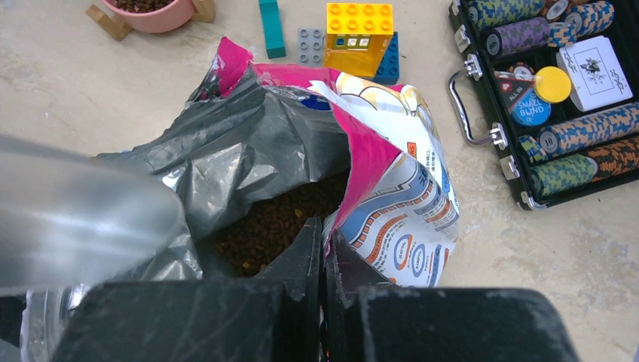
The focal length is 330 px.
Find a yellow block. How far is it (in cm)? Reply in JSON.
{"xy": [358, 22], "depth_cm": 31.0}
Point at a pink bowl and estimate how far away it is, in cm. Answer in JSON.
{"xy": [165, 19], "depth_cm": 40.6}
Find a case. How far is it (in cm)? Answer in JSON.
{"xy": [622, 33], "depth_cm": 43.4}
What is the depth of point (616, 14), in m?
0.435
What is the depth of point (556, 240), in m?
0.425
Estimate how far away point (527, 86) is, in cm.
42.7
